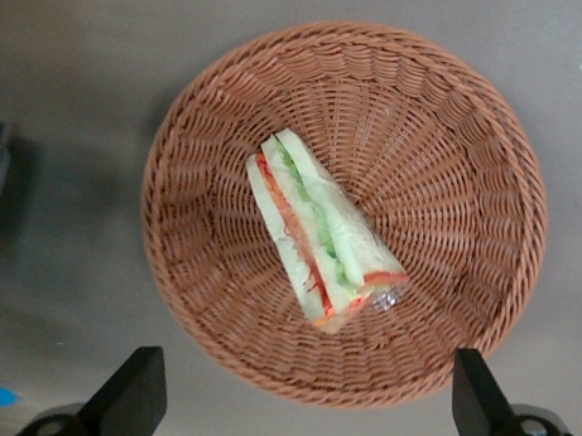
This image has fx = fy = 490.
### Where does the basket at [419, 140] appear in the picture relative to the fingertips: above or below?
Above

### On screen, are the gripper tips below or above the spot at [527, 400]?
Above

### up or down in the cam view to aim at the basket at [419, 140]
Up

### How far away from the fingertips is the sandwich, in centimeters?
13.2 centimeters

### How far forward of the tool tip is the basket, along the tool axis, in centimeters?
22.0 centimeters

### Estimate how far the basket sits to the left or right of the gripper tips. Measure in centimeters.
Right by 6.7 centimeters

